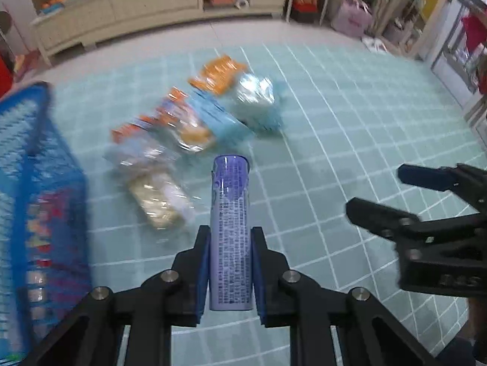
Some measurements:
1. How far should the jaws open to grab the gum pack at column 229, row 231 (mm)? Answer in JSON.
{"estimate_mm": 19}
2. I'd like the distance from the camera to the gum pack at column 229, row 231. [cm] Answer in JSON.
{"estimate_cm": 10.6}
